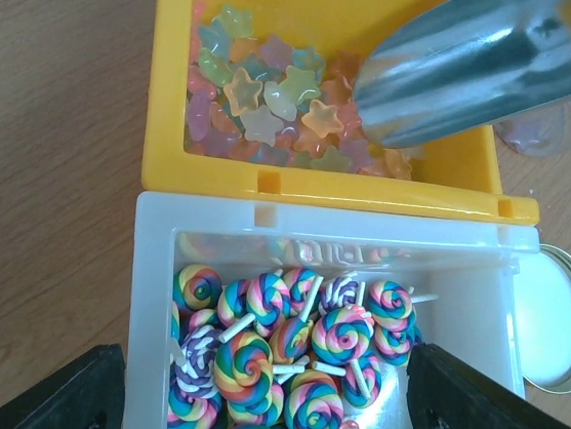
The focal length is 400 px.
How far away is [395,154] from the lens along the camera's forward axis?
0.730 feet

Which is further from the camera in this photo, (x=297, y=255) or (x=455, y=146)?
(x=455, y=146)

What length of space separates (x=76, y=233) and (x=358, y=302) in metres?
0.130

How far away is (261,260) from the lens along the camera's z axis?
6.41 inches

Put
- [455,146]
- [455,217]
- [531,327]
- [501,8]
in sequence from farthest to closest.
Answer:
[531,327] > [455,146] > [501,8] > [455,217]

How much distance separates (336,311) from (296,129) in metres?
0.090

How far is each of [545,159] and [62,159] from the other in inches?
11.73

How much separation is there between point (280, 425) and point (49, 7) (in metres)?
0.213

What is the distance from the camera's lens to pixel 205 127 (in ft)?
0.569

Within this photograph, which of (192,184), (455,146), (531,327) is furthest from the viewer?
(531,327)

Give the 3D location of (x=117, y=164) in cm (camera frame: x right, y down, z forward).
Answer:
(-7.6, -2.2, 17.7)

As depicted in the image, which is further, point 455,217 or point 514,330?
point 514,330

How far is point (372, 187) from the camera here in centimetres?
12.8

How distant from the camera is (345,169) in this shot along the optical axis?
8.18 inches

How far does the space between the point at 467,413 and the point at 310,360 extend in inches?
4.48

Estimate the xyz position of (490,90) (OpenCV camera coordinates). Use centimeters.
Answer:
(8.5, -5.1, 17.2)

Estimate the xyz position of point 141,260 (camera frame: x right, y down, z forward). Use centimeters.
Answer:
(-3.6, 1.2, 9.9)

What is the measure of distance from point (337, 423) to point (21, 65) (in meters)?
0.206

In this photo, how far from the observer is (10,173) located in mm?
160

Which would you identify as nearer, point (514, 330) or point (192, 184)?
point (192, 184)

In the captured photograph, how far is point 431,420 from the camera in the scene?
0.272 ft

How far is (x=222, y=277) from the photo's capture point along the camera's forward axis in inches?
6.98

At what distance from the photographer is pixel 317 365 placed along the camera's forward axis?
17.1cm
